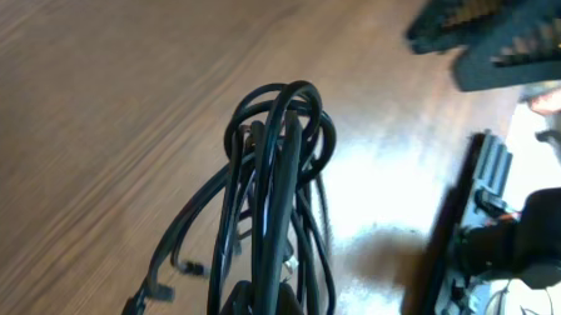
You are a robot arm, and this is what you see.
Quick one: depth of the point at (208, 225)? 38.2 cm
